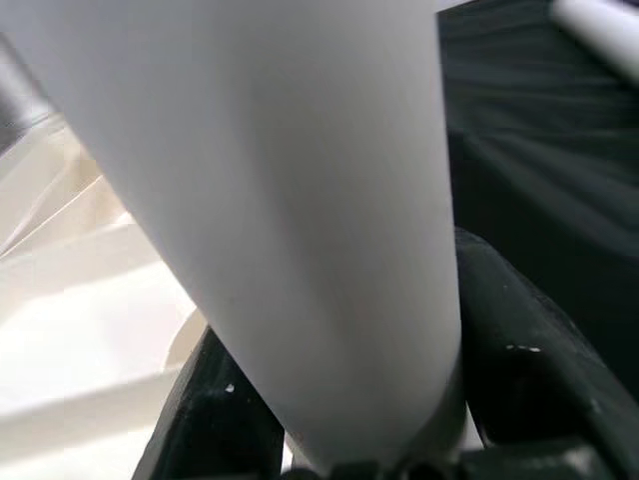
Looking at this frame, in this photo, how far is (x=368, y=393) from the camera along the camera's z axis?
0.05 metres

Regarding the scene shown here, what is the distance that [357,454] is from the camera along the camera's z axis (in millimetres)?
61

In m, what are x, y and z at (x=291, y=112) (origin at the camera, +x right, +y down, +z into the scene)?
(-0.003, -0.013, 0.044)

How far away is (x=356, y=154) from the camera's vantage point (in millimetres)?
48

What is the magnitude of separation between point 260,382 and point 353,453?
0.74 inches

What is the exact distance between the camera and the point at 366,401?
0.06 m

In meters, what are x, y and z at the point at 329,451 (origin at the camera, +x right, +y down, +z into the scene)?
(0.002, 0.033, 0.062)

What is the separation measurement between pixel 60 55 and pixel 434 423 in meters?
0.07

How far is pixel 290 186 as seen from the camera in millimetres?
49

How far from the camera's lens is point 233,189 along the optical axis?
4.9 centimetres

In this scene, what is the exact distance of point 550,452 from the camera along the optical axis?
53mm

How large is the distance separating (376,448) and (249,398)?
0.81 inches

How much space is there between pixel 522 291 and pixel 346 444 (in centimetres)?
3.5

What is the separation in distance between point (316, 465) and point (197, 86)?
0.06 meters

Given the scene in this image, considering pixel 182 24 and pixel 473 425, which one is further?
pixel 473 425

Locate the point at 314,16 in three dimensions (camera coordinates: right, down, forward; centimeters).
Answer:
(-0.1, -2.2, 4.0)

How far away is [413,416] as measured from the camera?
58 millimetres

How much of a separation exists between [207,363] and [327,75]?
0.146 ft

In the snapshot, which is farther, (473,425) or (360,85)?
(473,425)

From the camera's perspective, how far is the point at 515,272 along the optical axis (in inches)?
2.55
